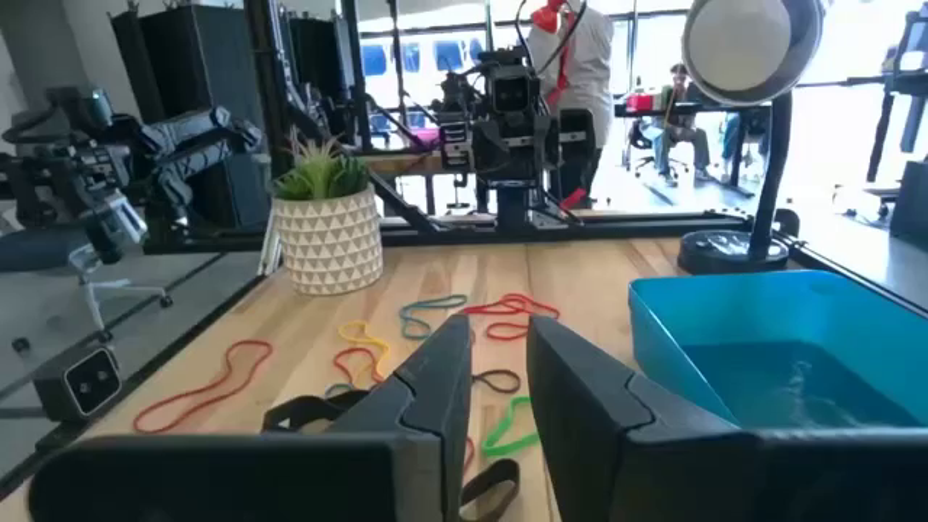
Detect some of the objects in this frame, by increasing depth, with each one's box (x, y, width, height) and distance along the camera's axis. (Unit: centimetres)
black rubber band: [460, 458, 61, 64]; 30.3 cm
green rubber band: [481, 396, 58, 61]; 33.5 cm
black rubber band: [262, 390, 106, 42]; 35.6 cm
blue plastic bin: [629, 271, 299, 157]; 42.6 cm
white round lamp: [679, 0, 146, 274]; 46.0 cm
blue rubber band: [399, 294, 68, 47]; 52.5 cm
red rubber band: [460, 293, 100, 48]; 55.4 cm
potted green plant: [273, 139, 110, 157]; 57.2 cm
office chair: [0, 223, 173, 119]; 224.3 cm
office chair: [622, 119, 67, 59]; 465.8 cm

